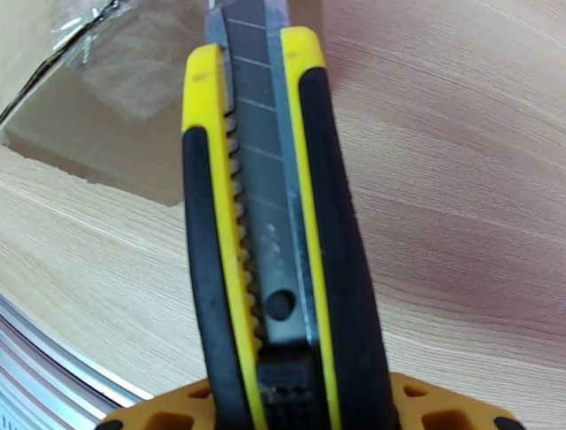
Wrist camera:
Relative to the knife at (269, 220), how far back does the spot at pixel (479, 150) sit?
16.1 centimetres
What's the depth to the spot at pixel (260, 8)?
7.5 centimetres
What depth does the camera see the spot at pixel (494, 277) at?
21.7 centimetres
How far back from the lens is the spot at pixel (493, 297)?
21.6 centimetres
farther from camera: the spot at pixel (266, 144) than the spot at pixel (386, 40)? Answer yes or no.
no
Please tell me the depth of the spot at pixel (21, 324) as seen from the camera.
25.8 centimetres
